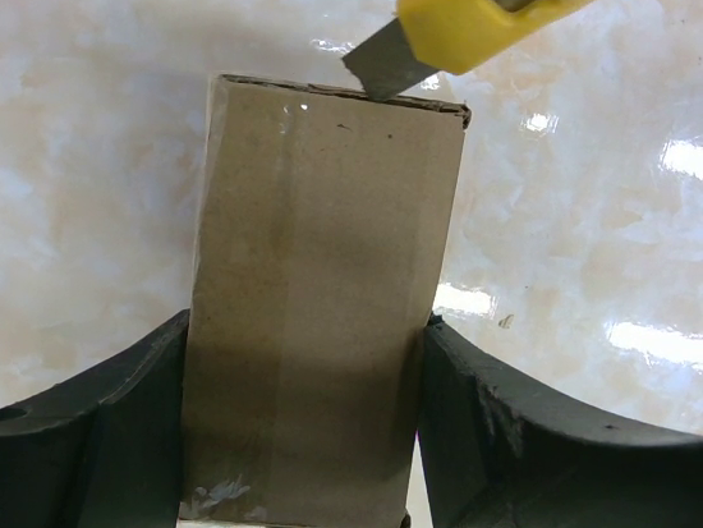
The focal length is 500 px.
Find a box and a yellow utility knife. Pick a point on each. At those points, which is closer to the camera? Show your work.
Box: at (332, 183), depth ≈ 11.6 cm
Yellow utility knife: at (479, 0), depth ≈ 8.1 cm
Depths: 8.1 < 11.6
Closer: yellow utility knife
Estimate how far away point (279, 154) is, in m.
0.114
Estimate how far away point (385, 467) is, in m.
0.124
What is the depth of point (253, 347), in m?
0.118
